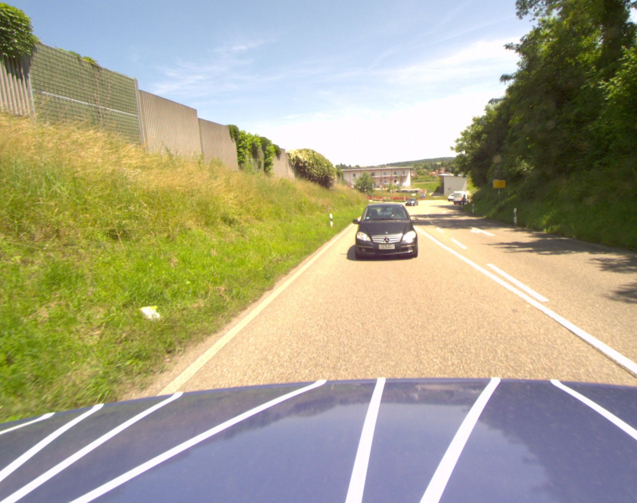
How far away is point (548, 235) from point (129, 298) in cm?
1471

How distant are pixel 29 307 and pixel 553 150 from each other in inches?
912

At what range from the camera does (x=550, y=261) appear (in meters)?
7.84

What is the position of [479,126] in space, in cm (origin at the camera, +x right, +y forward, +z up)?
(2369, 4449, 1830)

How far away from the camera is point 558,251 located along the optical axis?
9.12 m

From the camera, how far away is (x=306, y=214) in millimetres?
23523

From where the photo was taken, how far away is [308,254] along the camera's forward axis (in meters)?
11.3

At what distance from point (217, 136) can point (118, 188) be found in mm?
17729

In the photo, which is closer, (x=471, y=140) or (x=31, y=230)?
(x=31, y=230)

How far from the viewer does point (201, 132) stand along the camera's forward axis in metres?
21.9

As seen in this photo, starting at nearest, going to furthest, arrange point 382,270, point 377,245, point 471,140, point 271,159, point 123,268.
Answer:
point 123,268 → point 382,270 → point 377,245 → point 271,159 → point 471,140

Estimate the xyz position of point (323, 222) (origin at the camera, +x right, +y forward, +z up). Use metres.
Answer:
(0.51, 22.58, 1.93)

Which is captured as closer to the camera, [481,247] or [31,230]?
[31,230]

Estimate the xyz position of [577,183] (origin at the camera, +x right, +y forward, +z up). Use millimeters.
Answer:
(13355, 15010, 3378)

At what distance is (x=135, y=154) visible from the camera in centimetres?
1292

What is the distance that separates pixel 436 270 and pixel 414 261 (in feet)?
4.61

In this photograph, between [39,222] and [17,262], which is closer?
[17,262]

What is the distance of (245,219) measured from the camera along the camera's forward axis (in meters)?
13.1

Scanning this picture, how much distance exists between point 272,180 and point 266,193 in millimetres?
7597

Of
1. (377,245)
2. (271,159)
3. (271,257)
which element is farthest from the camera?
(271,159)

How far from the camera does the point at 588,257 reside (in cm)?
786

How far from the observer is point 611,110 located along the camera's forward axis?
428 inches

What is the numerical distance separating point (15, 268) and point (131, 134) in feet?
44.6
